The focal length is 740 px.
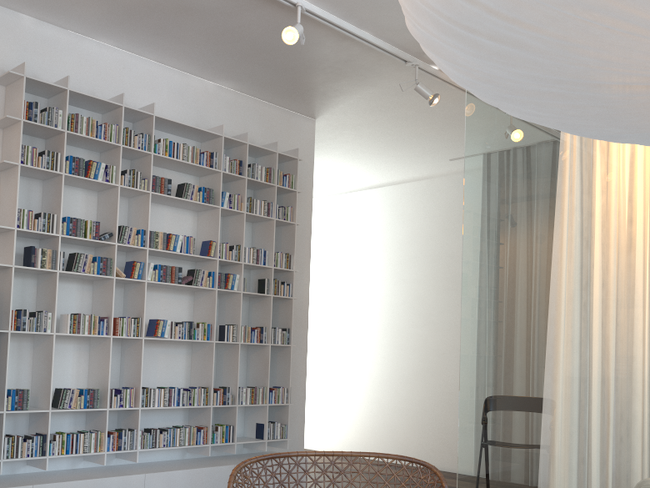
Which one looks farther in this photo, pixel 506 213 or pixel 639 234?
pixel 506 213

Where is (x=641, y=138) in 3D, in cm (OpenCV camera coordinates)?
(63, -21, 152)

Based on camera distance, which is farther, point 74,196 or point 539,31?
point 74,196

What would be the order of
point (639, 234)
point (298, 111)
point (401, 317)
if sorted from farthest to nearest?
point (401, 317), point (298, 111), point (639, 234)

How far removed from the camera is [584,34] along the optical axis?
109cm

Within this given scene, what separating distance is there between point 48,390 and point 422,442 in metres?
4.07

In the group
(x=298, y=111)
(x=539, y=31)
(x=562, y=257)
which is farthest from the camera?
(x=298, y=111)

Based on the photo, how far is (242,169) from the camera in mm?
4849

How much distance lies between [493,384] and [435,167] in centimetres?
435

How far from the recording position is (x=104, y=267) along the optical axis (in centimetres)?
402

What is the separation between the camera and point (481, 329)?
2.86 metres

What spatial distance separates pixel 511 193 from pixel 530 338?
55 cm

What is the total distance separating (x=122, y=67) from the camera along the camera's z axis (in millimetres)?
4470

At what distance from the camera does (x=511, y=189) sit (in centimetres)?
286

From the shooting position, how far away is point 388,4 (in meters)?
3.86

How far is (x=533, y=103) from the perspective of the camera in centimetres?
141

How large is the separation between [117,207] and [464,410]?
228 cm

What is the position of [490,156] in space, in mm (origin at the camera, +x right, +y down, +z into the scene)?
(643, -337, 2943)

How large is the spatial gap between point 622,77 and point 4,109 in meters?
3.49

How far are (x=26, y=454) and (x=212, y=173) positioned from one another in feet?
6.69

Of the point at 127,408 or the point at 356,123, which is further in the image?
the point at 356,123

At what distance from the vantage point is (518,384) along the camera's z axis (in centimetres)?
272

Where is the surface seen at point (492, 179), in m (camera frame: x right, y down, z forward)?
(0.65, -0.25, 2.92)
